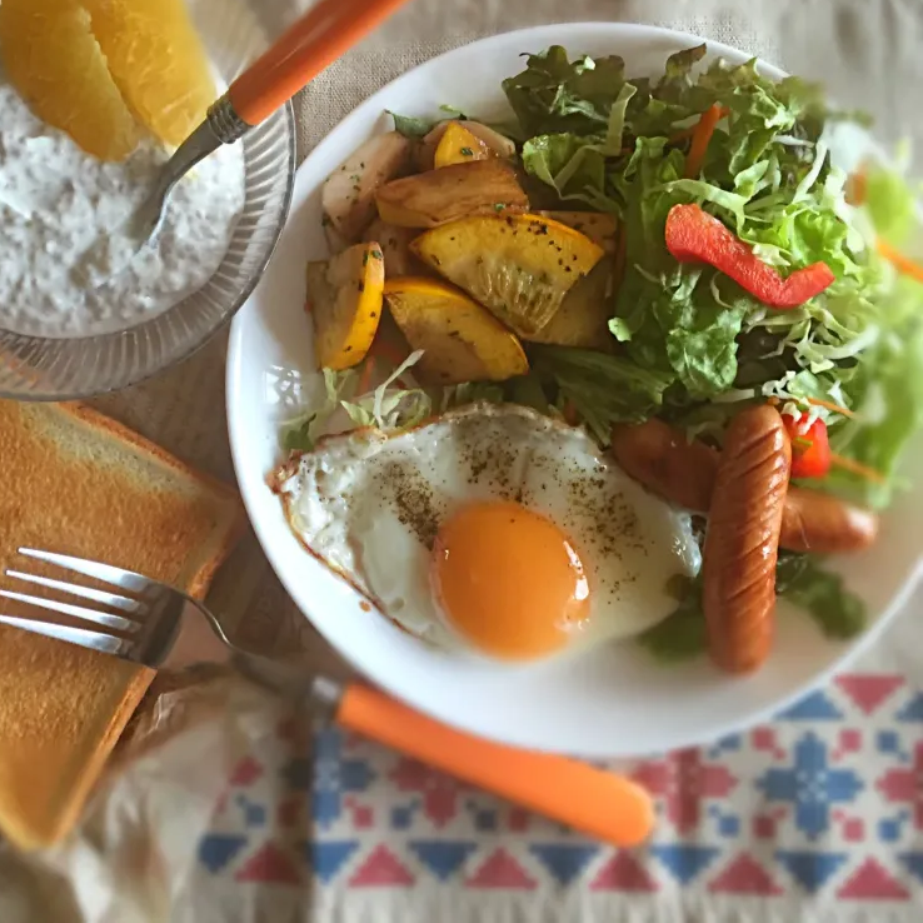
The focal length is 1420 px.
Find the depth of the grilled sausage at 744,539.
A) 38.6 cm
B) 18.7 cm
A) 38.6 cm
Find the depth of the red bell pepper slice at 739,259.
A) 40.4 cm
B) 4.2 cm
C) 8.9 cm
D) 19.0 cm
A) 40.4 cm
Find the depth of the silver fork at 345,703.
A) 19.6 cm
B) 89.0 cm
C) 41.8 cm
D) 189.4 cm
C) 41.8 cm
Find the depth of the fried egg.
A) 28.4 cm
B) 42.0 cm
B) 42.0 cm
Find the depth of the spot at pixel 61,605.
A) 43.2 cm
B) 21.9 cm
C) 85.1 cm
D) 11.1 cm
A) 43.2 cm
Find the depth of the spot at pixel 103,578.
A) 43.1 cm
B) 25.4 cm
A) 43.1 cm
